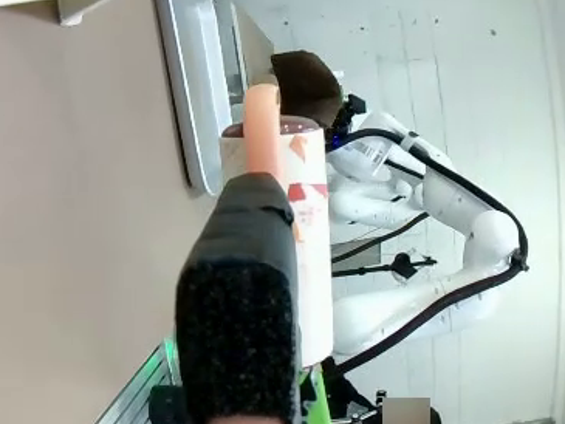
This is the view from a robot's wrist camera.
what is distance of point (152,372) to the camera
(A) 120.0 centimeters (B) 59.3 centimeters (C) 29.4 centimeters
(B) 59.3 centimeters
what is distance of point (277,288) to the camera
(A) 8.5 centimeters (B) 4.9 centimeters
(A) 8.5 centimeters
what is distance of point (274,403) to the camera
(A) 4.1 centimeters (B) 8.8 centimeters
(B) 8.8 centimeters
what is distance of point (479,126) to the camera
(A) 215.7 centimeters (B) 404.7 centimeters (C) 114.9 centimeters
(B) 404.7 centimeters
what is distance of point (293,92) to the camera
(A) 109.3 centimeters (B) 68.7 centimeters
(A) 109.3 centimeters
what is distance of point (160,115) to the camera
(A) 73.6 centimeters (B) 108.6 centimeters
(A) 73.6 centimeters
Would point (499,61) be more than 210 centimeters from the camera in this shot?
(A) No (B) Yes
(B) Yes
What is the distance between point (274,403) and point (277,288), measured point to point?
2.0 centimeters
